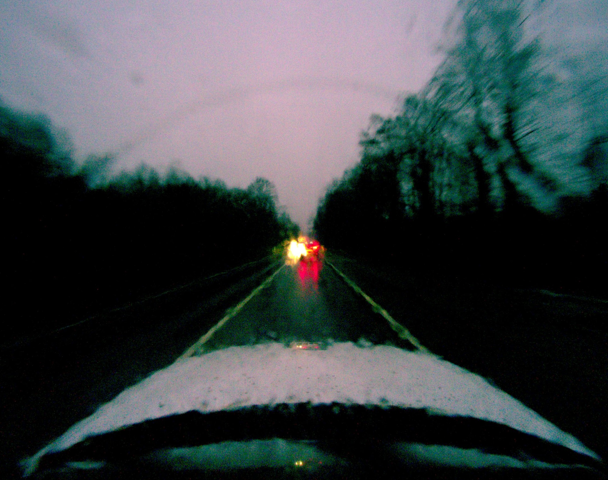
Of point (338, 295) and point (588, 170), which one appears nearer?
point (338, 295)

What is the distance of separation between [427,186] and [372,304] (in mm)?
20237

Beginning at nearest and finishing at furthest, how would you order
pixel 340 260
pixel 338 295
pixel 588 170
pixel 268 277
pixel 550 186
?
pixel 338 295
pixel 268 277
pixel 550 186
pixel 588 170
pixel 340 260

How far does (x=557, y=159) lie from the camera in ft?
44.1

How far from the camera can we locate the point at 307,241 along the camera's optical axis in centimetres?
2398

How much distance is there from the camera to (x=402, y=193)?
2845 cm

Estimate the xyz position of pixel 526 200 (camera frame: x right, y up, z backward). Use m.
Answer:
(10.68, 1.82, -12.69)

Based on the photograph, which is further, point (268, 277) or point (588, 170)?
point (588, 170)

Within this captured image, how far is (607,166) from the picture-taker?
1372 centimetres

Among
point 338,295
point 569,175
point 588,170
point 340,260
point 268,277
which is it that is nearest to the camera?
point 338,295

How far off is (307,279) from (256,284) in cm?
1528

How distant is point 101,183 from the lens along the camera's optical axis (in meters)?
22.2

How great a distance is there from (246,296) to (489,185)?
49.5ft

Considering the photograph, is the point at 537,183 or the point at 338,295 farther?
the point at 537,183

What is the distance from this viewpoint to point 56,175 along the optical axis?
50.5 ft

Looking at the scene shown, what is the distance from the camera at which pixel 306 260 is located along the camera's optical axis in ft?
79.1

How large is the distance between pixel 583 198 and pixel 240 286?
15501mm

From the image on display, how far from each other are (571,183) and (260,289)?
49.1ft

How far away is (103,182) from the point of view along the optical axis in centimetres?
2209

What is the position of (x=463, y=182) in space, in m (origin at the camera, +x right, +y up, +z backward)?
(9.27, 3.25, -15.41)

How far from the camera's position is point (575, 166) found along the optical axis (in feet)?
42.3

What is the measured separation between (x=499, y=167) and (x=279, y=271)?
12.7m

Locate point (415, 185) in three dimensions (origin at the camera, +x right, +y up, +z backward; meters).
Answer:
(10.04, 4.75, -23.82)
